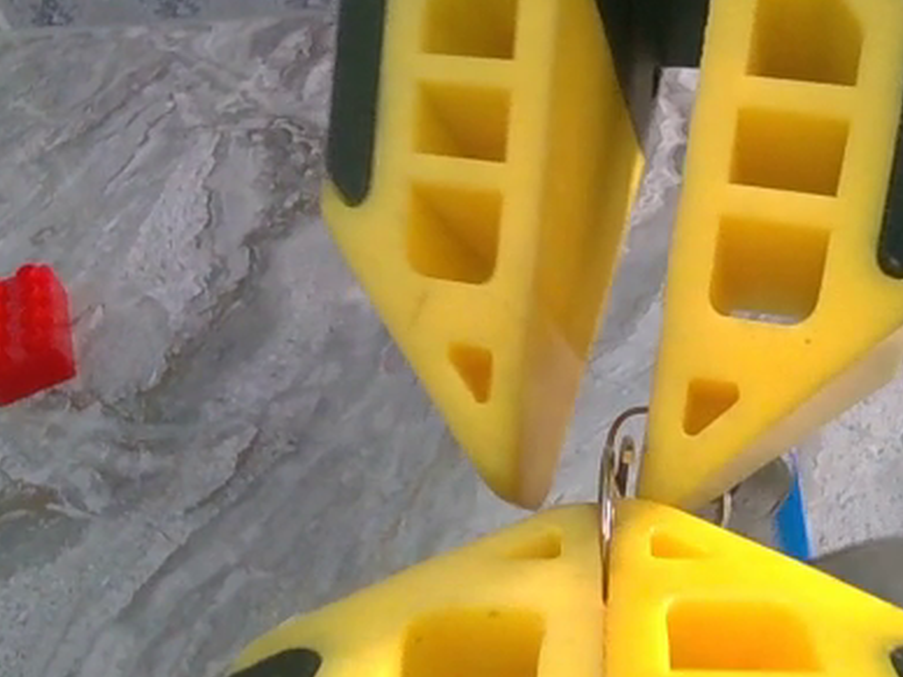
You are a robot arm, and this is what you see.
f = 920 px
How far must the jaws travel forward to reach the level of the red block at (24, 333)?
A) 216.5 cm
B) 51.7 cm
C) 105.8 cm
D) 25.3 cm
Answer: D
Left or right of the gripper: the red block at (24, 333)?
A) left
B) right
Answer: A
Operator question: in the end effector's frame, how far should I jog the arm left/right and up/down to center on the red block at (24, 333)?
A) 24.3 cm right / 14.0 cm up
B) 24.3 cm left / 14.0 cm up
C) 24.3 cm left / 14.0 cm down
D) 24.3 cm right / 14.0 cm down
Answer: C
